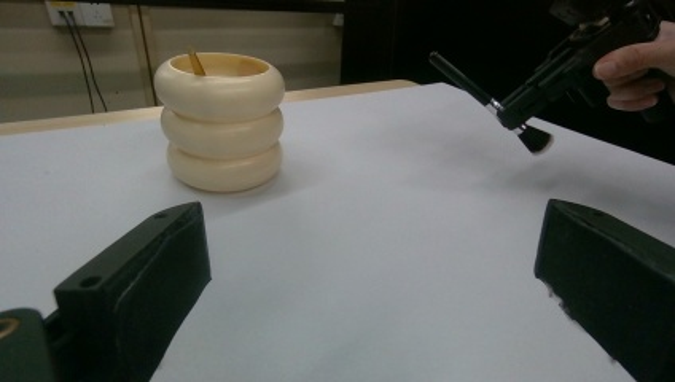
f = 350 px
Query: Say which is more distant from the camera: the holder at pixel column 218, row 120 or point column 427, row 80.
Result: It would be point column 427, row 80.
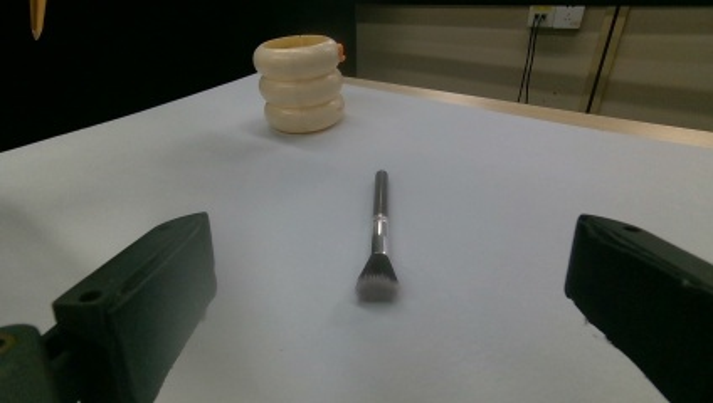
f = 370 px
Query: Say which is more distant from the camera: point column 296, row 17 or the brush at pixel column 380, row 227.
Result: It would be point column 296, row 17.
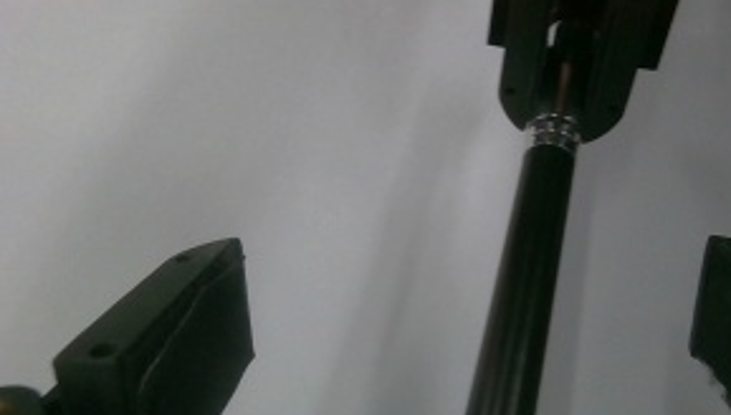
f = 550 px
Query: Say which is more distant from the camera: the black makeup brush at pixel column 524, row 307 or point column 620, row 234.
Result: It would be point column 620, row 234.
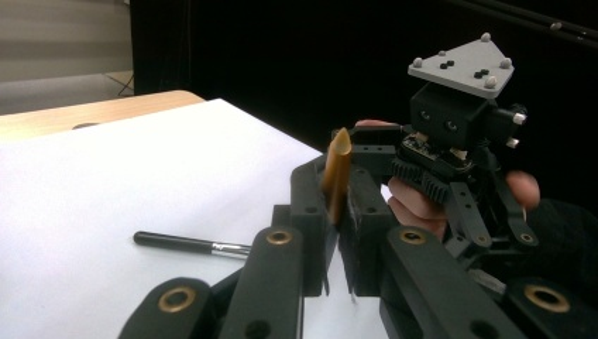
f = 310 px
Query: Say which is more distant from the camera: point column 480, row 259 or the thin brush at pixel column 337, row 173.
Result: It would be point column 480, row 259.
